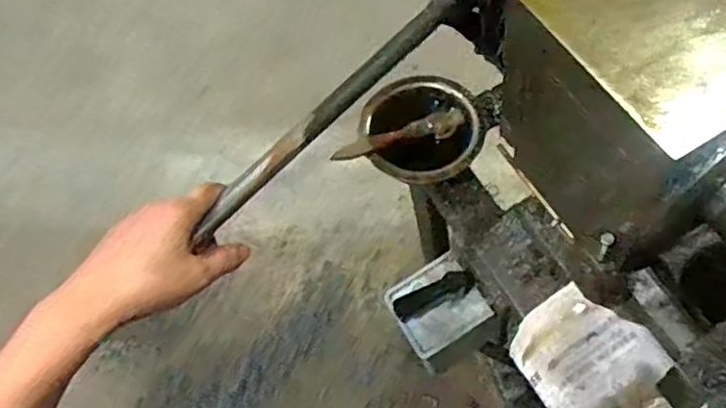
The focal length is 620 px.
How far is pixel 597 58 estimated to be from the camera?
0.368 m

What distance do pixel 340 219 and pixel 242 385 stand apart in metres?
0.417

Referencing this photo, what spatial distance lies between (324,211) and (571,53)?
3.875 ft

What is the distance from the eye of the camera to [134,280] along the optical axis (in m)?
0.422

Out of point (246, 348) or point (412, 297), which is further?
point (246, 348)

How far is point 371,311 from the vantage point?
1.388 metres

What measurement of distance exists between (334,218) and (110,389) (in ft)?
1.876

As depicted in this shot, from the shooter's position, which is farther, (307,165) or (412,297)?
(307,165)

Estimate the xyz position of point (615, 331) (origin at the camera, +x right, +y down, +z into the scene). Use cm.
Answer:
(23.4, 11.8, 55.2)

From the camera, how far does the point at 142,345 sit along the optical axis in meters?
1.442

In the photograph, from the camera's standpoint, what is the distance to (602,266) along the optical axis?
1.572 ft

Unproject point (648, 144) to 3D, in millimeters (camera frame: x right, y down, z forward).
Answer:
(170, -35, 346)

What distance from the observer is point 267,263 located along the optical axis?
1.511 meters

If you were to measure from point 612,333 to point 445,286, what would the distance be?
0.183m

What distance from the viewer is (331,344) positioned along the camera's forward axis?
54.43 inches

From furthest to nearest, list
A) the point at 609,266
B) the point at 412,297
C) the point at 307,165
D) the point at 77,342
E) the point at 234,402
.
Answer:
the point at 307,165 → the point at 234,402 → the point at 412,297 → the point at 609,266 → the point at 77,342

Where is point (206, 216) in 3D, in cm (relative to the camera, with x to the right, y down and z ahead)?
(-11.1, 0.8, 47.7)

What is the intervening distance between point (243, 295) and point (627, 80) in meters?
1.242

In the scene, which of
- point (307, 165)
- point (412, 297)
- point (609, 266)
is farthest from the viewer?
point (307, 165)

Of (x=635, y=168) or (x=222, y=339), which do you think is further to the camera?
(x=222, y=339)

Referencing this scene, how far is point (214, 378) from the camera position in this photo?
139.2 cm

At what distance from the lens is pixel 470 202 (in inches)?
26.96

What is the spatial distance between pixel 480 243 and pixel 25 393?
42.6 cm
